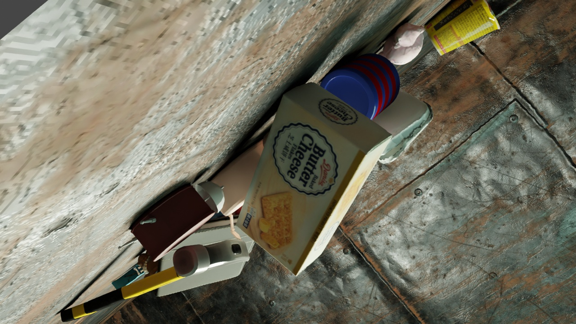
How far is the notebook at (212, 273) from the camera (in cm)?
70.1
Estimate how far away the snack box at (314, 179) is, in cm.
46.5
